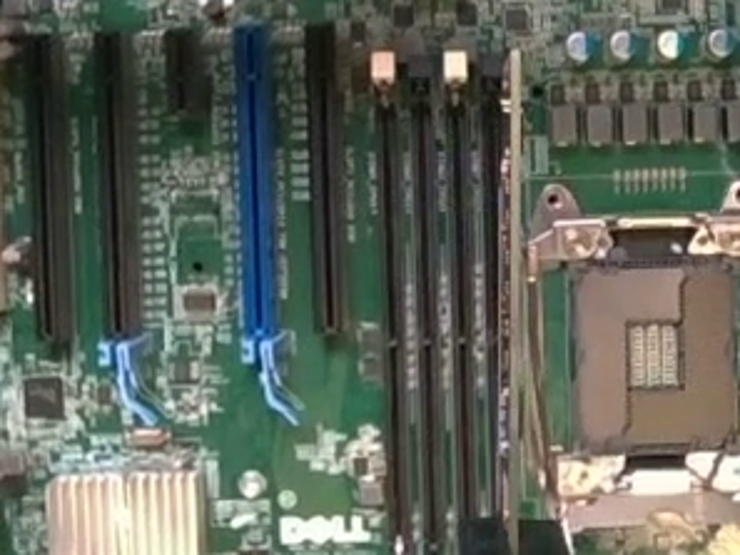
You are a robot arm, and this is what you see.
Operator: Could you tell me how far apart the CPU socket at x=649, y=359 and the silver heatsink at x=125, y=541 really are? Use metres. A rough figure will do.
Robot: About 0.16 m
Operator: camera to the CPU socket at x=649, y=359 distance pls
Use metres. A rough figure will do.
Robot: About 0.29 m
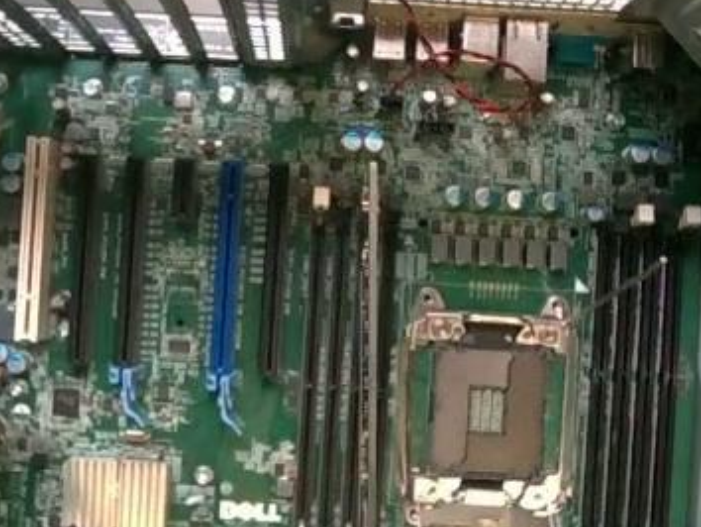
Operator: Could you tell me how far apart the processor socket at x=488, y=405 and the point at x=262, y=163 really are? Use metres. A rough figure will do.
Robot: About 0.14 m
Operator: camera to the processor socket at x=488, y=405 distance pls
Use metres. A rough figure will do.
Robot: About 0.34 m
